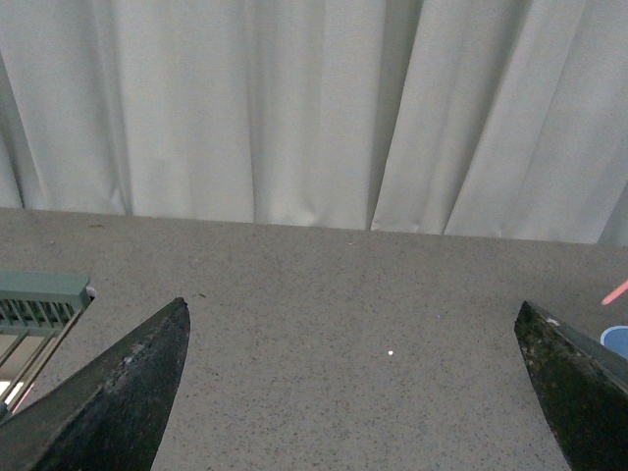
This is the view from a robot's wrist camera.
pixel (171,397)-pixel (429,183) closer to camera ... Pixel (171,397)
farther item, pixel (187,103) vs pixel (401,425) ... Pixel (187,103)
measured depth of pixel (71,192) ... 637 mm
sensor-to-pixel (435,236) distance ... 657 mm
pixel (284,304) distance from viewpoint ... 501 mm
